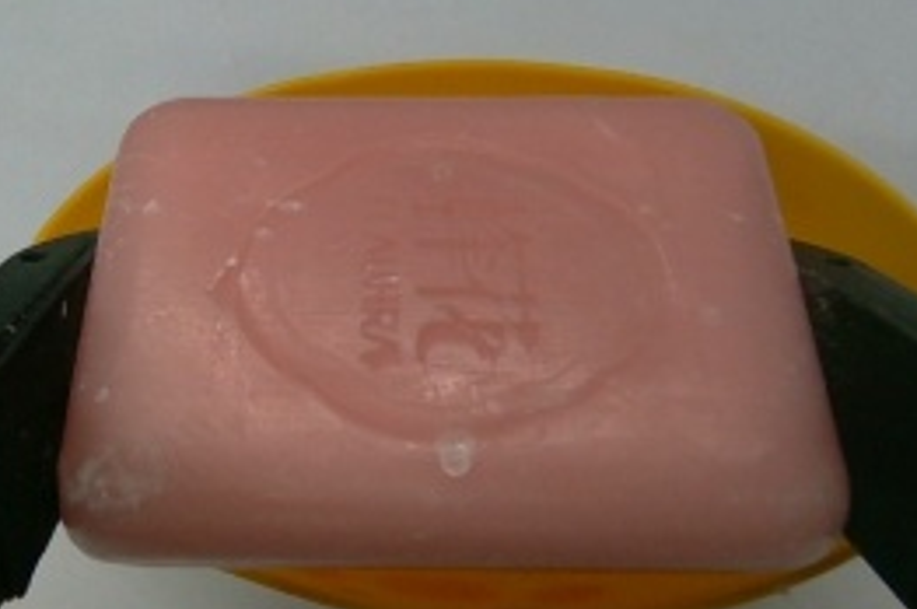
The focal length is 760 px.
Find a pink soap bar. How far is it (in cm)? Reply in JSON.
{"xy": [449, 341], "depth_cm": 7.3}
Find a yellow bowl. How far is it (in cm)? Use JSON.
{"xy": [624, 600], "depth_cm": 9.2}
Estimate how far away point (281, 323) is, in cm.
7.4
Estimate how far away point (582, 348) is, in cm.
7.2
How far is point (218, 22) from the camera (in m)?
0.198
